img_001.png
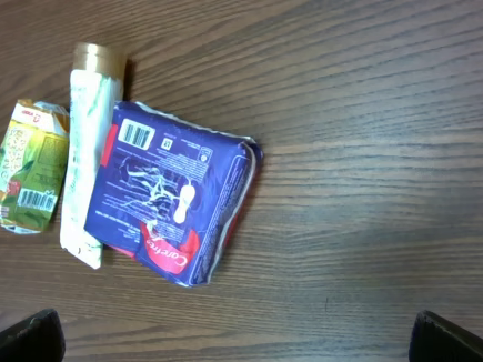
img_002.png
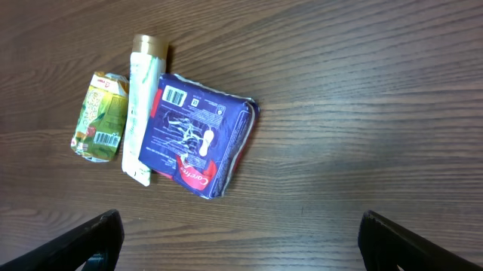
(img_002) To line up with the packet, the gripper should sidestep left.
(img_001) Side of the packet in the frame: left.
